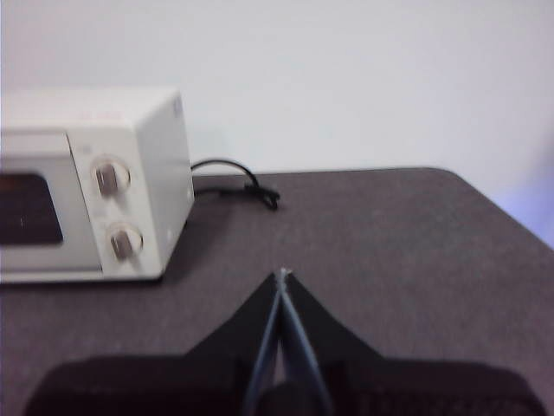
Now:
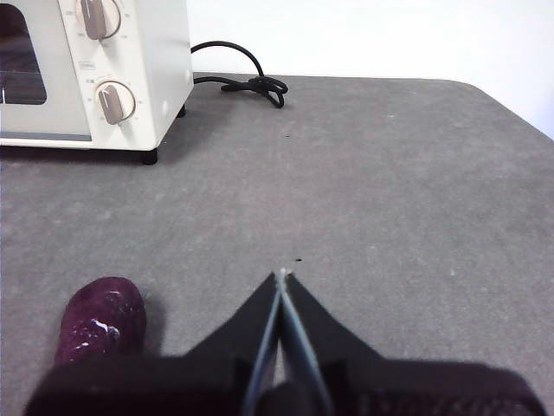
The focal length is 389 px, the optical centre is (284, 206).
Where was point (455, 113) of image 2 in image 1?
[436, 205]
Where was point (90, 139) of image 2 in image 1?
[101, 270]
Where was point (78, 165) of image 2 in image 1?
[90, 292]
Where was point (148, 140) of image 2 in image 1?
[154, 270]
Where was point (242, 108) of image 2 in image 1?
[240, 213]
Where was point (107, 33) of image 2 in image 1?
[119, 191]
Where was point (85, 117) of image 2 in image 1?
[97, 253]
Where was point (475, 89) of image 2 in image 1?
[454, 176]
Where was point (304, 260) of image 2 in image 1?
hidden
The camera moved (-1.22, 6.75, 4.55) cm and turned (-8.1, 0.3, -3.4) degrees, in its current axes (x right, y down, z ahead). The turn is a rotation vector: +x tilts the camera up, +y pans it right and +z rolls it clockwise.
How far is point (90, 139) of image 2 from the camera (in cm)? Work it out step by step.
Same point in image 1: (101, 270)
Lens distortion: small
With the camera's turn undone = (101, 270) rotated by (8.1, -0.3, 3.4) degrees = (99, 204)
Disparity in y = 204 - 139 = 65 px
Pixels from centre = 204 - 206 = -2 px
Depth = (focal length * move down - pixels from centre * move ahead) / disparity = (389 * 6.75 - (-2) * 4.55) / 65 = (2625.75 - (-9.1)) / 65 = 2634.85 / 65 = 40.5 cm
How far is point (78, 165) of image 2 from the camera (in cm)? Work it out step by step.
Same point in image 1: (90, 292)
Lens distortion: small
With the camera's turn undone = (90, 292) rotated by (8.1, -0.3, 3.4) degrees = (88, 224)
Disparity in y = 224 - 165 = 59 px
Pixels from centre = 224 - 206 = 18 px
Depth = (focal length * move down - pixels from centre * move ahead) / disparity = (389 * 6.75 - 18 * 4.55) / 59 = (2625.75 - 81.9) / 59 = 2543.85 / 59 = 43.1 cm
